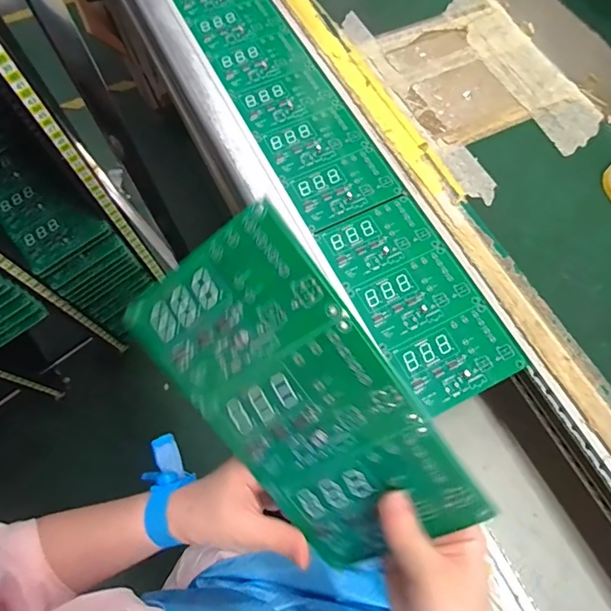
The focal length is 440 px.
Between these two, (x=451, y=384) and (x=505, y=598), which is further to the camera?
(x=451, y=384)

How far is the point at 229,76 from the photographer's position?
589 mm

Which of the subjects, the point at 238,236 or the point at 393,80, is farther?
the point at 393,80

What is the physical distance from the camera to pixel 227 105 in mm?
562

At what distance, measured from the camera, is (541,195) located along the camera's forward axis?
50.7cm

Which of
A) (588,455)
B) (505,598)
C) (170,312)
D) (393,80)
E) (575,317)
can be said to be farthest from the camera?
(393,80)

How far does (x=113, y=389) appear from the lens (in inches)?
42.77

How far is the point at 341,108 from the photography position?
562 mm

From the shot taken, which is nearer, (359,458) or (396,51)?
(359,458)

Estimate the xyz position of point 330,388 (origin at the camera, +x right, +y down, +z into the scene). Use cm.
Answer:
(1.5, 4.9, 26.1)

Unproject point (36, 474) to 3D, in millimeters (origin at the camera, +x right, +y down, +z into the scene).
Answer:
(-626, 395, 1030)

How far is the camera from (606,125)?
54.9 centimetres

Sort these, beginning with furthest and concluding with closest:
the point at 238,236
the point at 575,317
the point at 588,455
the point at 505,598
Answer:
the point at 575,317 → the point at 588,455 → the point at 505,598 → the point at 238,236

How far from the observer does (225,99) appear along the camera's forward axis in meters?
0.57

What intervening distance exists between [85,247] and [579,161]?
67.6cm

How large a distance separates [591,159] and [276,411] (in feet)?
1.62

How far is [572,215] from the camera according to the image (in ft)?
1.63

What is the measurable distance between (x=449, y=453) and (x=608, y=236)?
37.1 centimetres

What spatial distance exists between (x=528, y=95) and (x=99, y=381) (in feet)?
3.37

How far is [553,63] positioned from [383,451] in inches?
23.33

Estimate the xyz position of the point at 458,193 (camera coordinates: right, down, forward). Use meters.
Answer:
(0.171, -0.124, 0.497)

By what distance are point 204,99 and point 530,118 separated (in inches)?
15.92

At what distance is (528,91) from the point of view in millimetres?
569
